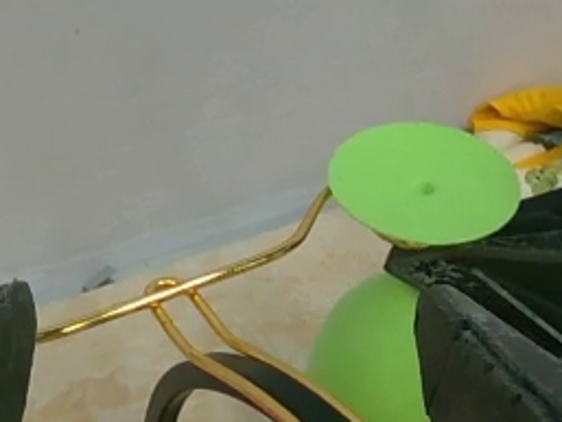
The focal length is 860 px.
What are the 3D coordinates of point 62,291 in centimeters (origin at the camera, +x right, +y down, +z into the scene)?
(-15.5, 5.7, 59.4)

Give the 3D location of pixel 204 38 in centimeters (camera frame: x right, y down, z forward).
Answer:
(-4.9, -11.0, 54.2)

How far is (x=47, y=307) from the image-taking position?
579 millimetres

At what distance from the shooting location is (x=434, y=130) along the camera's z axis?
367 millimetres

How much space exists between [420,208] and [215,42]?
0.262 m

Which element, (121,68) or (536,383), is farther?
(121,68)

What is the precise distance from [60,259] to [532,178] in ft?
1.193

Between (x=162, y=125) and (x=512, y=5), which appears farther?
(x=512, y=5)

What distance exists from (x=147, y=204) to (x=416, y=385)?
0.310 meters

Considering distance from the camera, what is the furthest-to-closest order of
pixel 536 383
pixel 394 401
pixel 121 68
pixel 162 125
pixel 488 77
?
pixel 488 77 > pixel 162 125 > pixel 121 68 > pixel 394 401 > pixel 536 383

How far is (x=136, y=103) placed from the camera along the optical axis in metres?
0.550

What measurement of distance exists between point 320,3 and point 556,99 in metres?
0.251

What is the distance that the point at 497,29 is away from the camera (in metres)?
0.697

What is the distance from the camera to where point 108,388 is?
54.1 cm

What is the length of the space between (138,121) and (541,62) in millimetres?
386

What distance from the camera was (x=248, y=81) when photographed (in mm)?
589

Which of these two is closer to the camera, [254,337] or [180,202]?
[254,337]

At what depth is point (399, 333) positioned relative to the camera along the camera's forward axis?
36.0 cm

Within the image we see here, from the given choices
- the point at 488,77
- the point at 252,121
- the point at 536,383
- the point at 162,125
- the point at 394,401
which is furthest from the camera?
the point at 488,77

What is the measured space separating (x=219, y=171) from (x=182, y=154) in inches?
1.68

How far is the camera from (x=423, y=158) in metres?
0.354

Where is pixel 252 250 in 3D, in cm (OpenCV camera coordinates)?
(-2.2, 2.9, 64.6)

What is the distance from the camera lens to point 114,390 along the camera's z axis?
1.772 ft
